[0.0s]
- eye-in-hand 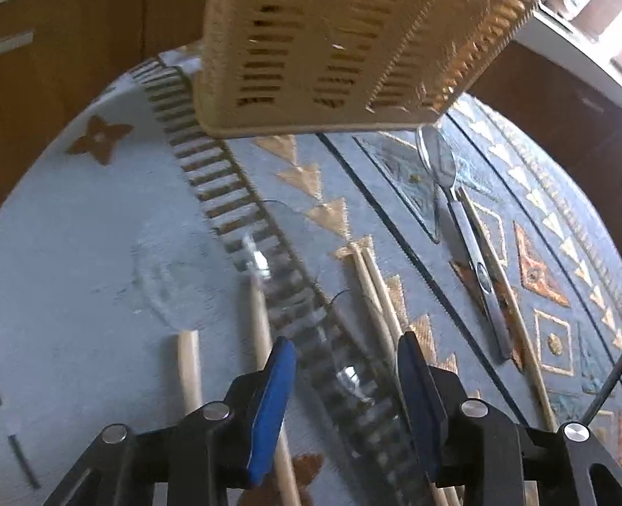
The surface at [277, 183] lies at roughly 188mm from the camera.
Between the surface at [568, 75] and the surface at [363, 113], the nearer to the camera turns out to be the surface at [363, 113].
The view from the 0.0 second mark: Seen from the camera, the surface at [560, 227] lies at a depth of 254mm.
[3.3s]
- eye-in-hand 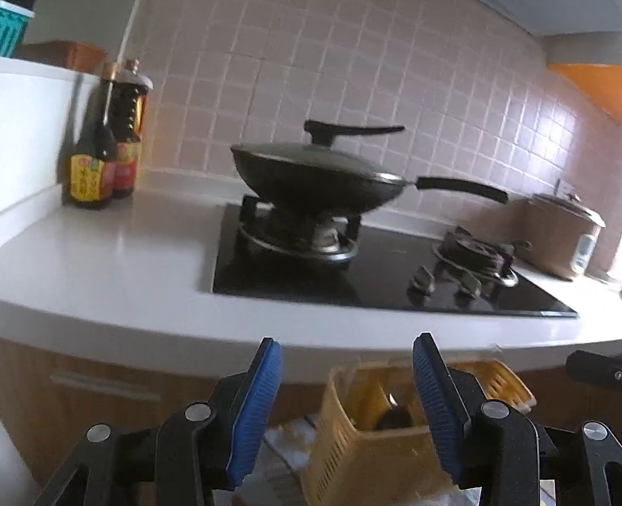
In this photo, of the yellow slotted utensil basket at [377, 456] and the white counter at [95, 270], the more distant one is the white counter.
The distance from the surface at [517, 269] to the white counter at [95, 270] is 973mm.
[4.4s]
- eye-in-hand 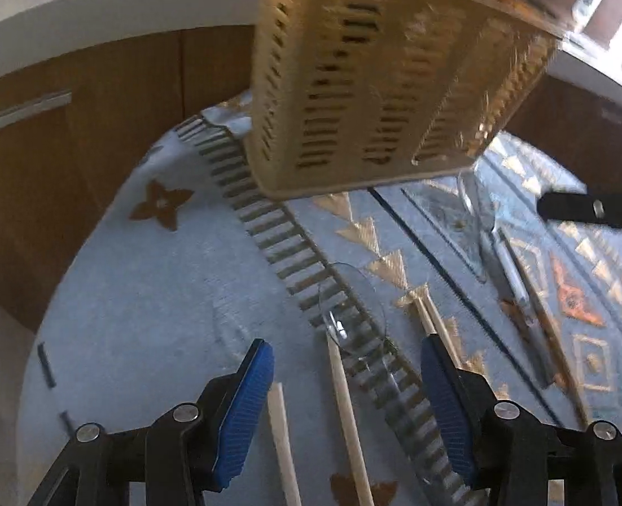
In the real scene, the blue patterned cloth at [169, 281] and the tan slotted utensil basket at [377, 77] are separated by 151mm, point to point.
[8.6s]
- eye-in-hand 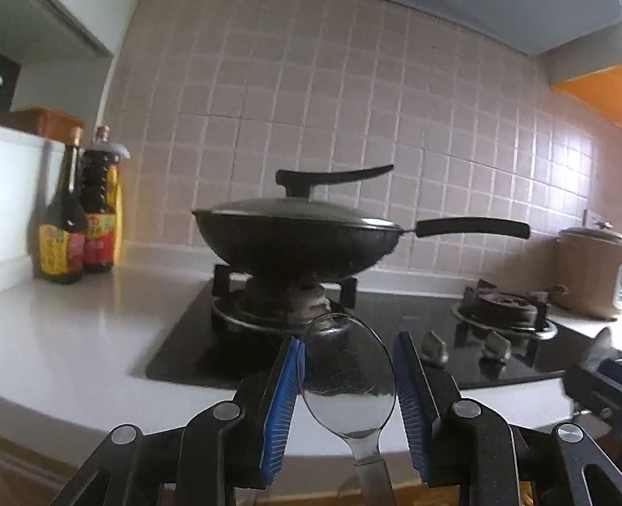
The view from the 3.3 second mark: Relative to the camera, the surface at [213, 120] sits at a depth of 778mm.
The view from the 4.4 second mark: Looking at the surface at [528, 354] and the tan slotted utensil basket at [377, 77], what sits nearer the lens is the tan slotted utensil basket at [377, 77].
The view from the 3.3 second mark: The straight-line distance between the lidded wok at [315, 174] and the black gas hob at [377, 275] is 196mm.
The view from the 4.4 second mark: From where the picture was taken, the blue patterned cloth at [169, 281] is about 177mm away.
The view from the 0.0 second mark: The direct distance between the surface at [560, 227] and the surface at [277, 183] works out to 251mm.
